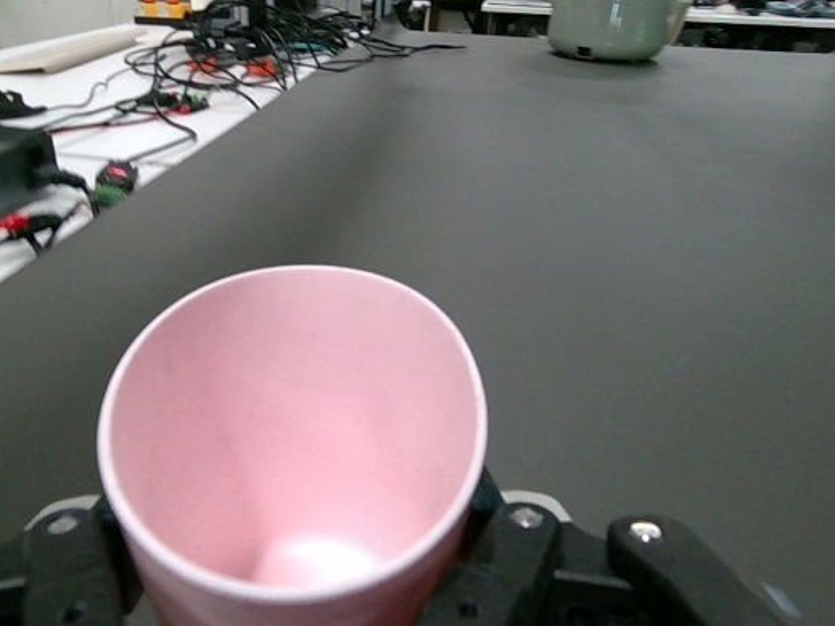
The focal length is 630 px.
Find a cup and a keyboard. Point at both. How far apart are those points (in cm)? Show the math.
Cup: pixel (293, 420), depth ~ 14.8 cm
Keyboard: pixel (76, 50), depth ~ 118.6 cm
Difference in the image plane ~ 66.0 cm
Depth difference = 118.6 - 14.8 = 103.8 cm
Total distance = sqrt(difference in the image plane**2 + depth difference**2) = sqrt(66.0**2 + 103.8**2) = 123.0 cm
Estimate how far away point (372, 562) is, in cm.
15.6
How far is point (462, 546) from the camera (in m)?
0.129
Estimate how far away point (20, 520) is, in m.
0.253
